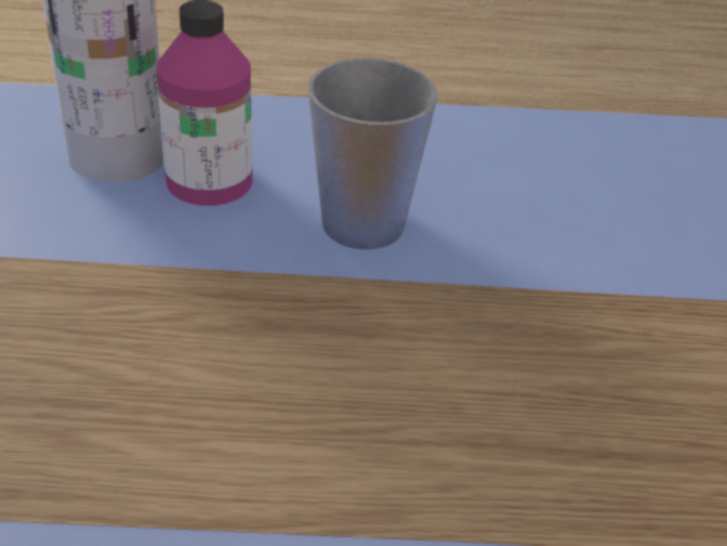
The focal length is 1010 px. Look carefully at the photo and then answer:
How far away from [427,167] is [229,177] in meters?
0.17

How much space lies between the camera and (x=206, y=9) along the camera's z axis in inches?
27.20

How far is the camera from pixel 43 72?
2.20m

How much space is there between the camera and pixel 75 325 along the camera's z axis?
651 millimetres

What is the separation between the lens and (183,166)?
737 millimetres

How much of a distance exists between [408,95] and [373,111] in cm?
3.1

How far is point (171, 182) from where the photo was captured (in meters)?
0.76

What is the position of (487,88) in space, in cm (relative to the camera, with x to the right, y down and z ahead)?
(28.0, -41.8, 226.7)

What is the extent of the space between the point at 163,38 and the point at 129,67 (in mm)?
1703

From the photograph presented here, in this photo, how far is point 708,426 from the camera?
615 millimetres

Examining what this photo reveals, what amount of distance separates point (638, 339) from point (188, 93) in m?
0.35

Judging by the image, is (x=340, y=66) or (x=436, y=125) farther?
(x=436, y=125)

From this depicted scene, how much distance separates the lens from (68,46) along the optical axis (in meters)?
0.70

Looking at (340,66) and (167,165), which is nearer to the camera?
(340,66)

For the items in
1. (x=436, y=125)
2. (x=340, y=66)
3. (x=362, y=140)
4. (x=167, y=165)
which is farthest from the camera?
(x=436, y=125)

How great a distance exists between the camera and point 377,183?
2.237ft

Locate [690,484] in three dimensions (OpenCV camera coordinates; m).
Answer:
(0.191, 0.123, 0.580)

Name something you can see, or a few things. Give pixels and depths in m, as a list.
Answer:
- cup (368, 152): 0.661 m
- bottle (206, 109): 0.703 m
